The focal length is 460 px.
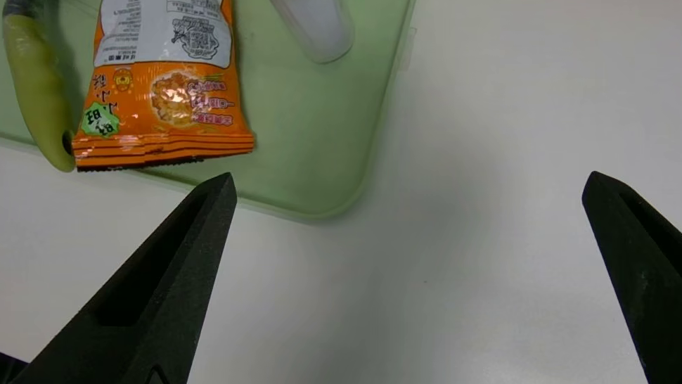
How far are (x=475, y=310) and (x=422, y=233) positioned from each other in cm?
5.4

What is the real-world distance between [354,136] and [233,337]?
0.148 meters

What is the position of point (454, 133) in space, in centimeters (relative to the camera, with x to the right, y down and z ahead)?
(7.0, -3.6, 28.0)

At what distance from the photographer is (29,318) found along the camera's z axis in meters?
0.326

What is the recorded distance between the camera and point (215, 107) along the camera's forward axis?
0.935 feet

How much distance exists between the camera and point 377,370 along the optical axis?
0.264 m

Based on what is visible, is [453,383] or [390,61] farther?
[390,61]

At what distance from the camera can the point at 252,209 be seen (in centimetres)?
30.1

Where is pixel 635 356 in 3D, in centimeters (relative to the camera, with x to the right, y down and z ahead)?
(15.9, 8.9, 23.3)

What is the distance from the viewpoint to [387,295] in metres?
0.271

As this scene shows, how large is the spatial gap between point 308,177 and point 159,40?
119mm

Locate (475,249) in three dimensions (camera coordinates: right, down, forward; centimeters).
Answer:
(7.9, 3.4, 26.4)

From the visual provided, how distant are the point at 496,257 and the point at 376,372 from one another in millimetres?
97

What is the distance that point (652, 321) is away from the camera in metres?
0.082

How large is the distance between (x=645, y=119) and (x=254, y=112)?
0.242m

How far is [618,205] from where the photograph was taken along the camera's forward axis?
3.83 inches

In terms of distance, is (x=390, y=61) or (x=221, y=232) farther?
(x=390, y=61)

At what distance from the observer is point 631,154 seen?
25.3cm

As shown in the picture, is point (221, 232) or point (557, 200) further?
point (557, 200)

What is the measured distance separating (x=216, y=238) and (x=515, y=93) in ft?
0.745

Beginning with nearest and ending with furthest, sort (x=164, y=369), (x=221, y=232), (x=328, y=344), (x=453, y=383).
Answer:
1. (x=164, y=369)
2. (x=221, y=232)
3. (x=453, y=383)
4. (x=328, y=344)

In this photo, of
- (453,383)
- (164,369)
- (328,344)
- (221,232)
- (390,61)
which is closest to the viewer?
(164,369)

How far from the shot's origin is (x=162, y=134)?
290mm
